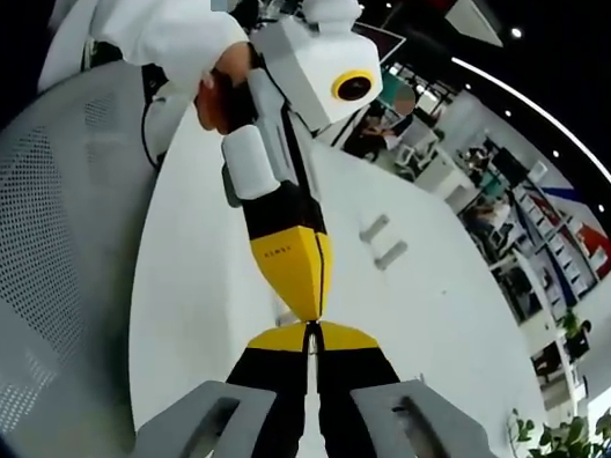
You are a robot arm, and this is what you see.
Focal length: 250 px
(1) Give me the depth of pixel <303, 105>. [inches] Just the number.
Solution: 5.5
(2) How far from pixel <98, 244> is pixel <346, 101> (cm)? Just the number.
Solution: 25.4
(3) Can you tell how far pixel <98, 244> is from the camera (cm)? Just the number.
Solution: 17.9
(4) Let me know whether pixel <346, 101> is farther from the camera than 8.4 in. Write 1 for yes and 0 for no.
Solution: 0
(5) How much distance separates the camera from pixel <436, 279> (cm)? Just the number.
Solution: 51.9
